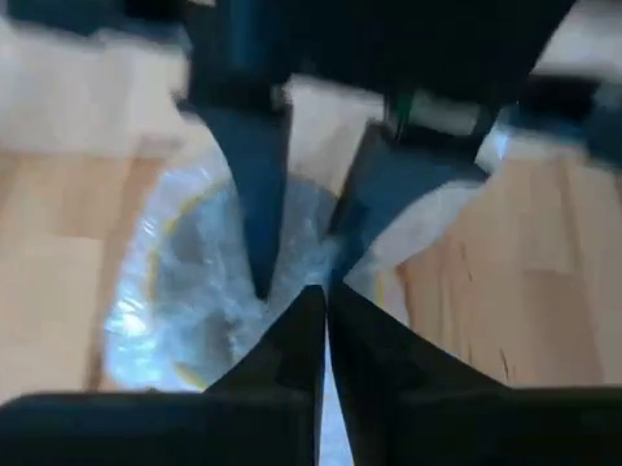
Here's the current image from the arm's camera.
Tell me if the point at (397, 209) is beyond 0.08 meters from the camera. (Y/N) Y
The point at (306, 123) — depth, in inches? 11.2 inches
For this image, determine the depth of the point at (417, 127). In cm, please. 10.5 centimeters
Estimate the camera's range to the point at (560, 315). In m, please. 0.278 meters
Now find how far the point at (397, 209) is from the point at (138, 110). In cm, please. 20.7 centimeters
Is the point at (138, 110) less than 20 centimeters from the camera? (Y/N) N
